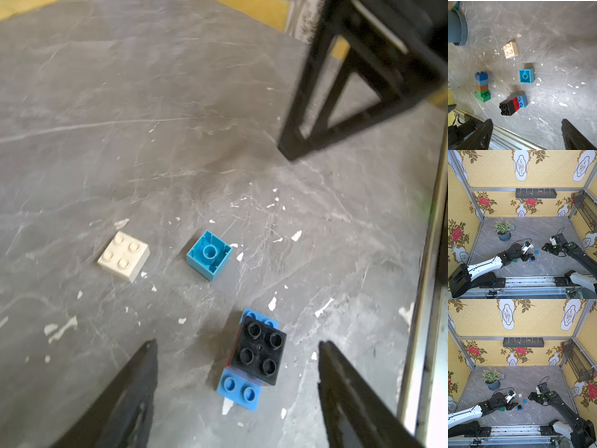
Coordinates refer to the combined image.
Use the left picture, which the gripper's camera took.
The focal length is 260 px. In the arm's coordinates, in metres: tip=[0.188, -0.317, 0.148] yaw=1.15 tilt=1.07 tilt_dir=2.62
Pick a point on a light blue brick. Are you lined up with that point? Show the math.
Light blue brick: pixel (209, 255)
Going straight down, the gripper lands at: (206, 376)
Offset right in the image ≈ -0.003 m
Offset up in the image ≈ 0.094 m
Image right, in the arm's axes = (cos(yaw), sin(yaw)) = (cos(1.15), sin(1.15)) = (0.408, 0.913)
Image up, in the arm's axes = (-sin(yaw), cos(yaw)) = (-0.913, 0.408)
Move = offset right × image right + offset up × image up = -0.003 × (0.408, 0.913) + 0.094 × (-0.913, 0.408) = (-0.087, 0.036) m
Goal = tip + move = (0.188, -0.317) + (-0.087, 0.036) = (0.101, -0.281) m
Length of the move = √((-0.087)² + 0.036²) = 0.094 m
Lined up (within 0.02 m)? 0.094 ≥ 0.02, so no
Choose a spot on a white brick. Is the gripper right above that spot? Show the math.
White brick: pixel (122, 257)
Going straight down, the gripper lands at: (206, 376)
Offset right in the image ≈ -0.080 m
Offset up in the image ≈ 0.085 m
Image right, in the arm's axes = (cos(yaw), sin(yaw)) = (cos(1.15), sin(1.15)) = (0.408, 0.913)
Image up, in the arm's axes = (-sin(yaw), cos(yaw)) = (-0.913, 0.408)
Move = offset right × image right + offset up × image up = -0.080 × (0.408, 0.913) + 0.085 × (-0.913, 0.408) = (-0.110, -0.038) m
Goal = tip + move = (0.188, -0.317) + (-0.110, -0.038) = (0.078, -0.355) m
Length of the move = √((-0.110)² + (-0.038)²) = 0.116 m
Lined up (within 0.02 m)? 0.116 ≥ 0.02, so no
